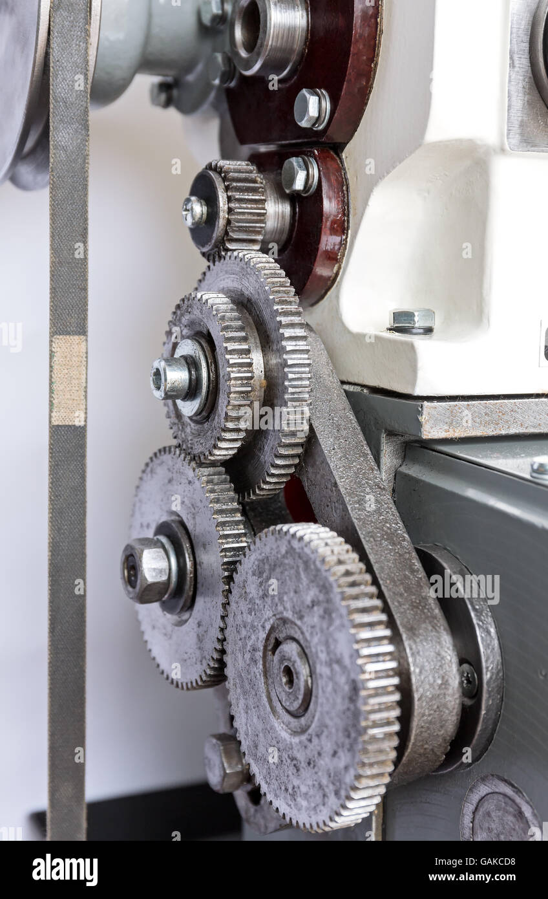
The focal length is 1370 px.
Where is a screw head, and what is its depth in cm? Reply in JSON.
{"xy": [225, 763], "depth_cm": 39.6}
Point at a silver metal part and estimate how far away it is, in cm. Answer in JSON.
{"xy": [387, 562], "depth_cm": 33.9}
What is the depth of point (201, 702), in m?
0.536
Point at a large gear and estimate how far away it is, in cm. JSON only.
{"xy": [312, 678], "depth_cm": 32.9}
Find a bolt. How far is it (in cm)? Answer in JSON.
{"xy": [148, 569], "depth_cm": 39.6}
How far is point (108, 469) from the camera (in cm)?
50.5
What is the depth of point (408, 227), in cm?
38.6
